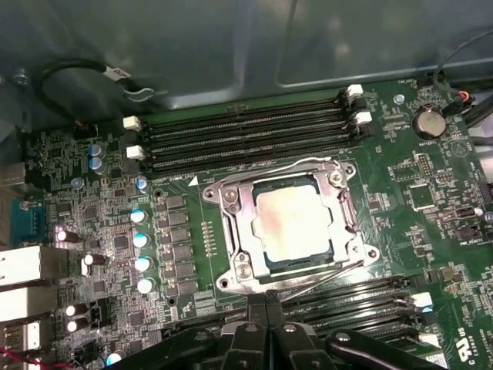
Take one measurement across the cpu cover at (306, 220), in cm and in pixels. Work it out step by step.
Real size ≈ 8.3 cm
Edges: (225, 239), (354, 210)
Apparent size = √((354 - 225)² + (239 - 210)²) = 132 px
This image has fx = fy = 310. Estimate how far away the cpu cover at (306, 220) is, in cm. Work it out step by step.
Distance = focal length · real size / apparent size = 310 · 8.3 / 132 = 19.5 cm
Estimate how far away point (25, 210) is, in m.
0.18
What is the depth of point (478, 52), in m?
0.21
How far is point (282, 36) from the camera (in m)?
0.16
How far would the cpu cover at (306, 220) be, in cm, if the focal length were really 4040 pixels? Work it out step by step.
Distance = focal length · real size / apparent size = 4040 · 8.3 / 132 = 254.0 cm
